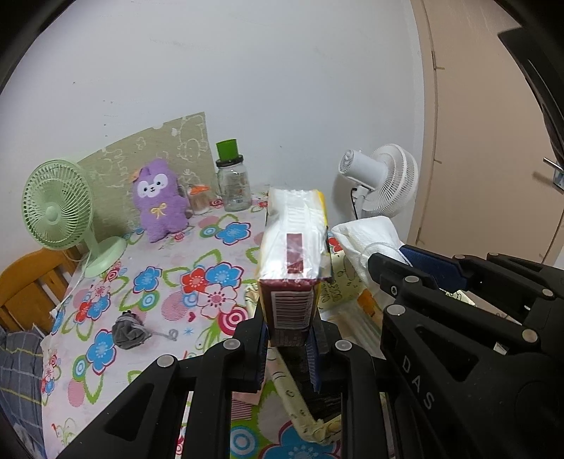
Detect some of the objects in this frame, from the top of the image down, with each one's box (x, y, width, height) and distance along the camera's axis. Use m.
- white electric fan: [338, 144, 80, 75]; 0.662 m
- clear glass jar: [216, 155, 36, 56]; 0.528 m
- purple plush toy: [132, 159, 56, 83]; 0.481 m
- small orange-lidded jar: [188, 185, 22, 30]; 0.557 m
- white plastic bag: [332, 216, 79, 94]; 0.142 m
- gray cloth bundle: [112, 311, 66, 38]; 0.243 m

